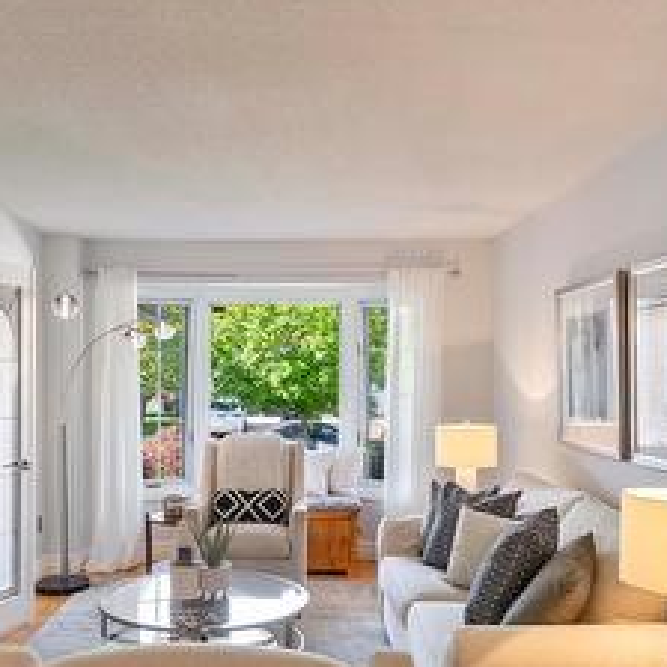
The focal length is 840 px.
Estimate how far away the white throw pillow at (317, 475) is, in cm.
644.5
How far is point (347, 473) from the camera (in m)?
6.49
